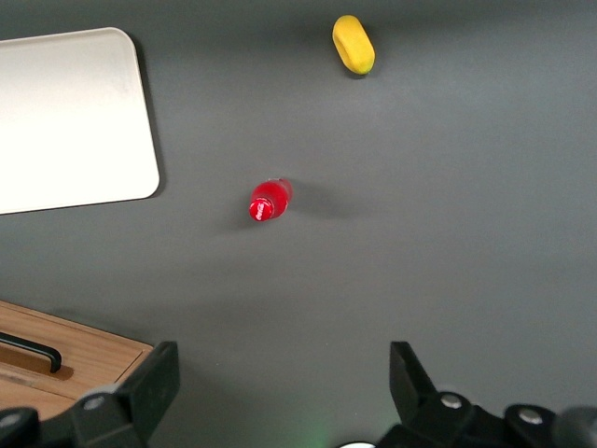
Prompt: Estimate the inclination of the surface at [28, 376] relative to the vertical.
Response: 1°.

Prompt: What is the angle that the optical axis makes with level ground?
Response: 78°.

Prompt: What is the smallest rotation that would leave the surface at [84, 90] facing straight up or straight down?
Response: 1°.

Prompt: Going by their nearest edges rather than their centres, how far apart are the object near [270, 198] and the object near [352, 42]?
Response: 7.5 inches.

